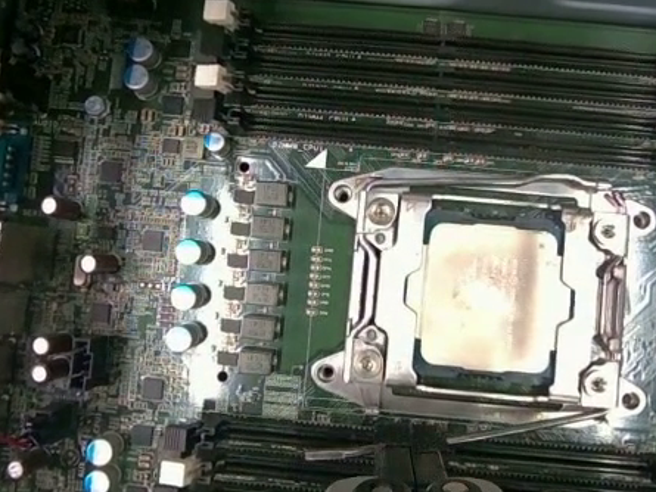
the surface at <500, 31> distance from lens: 18.3 cm.
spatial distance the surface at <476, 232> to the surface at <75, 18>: 15.0 cm.
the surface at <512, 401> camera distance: 17.6 cm.
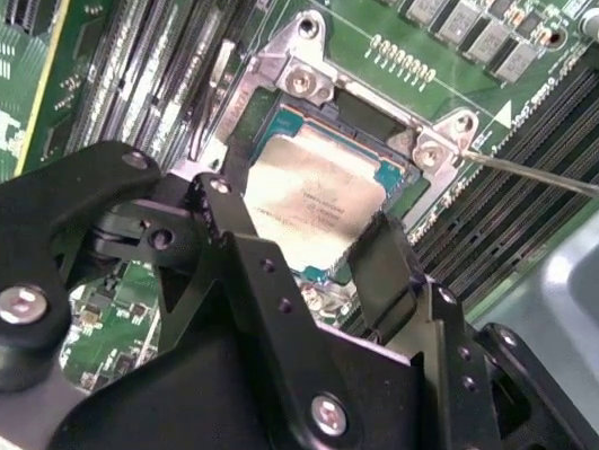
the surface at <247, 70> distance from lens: 12.9 cm.
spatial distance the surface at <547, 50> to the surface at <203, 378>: 12.9 cm.
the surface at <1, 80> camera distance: 12.9 cm.
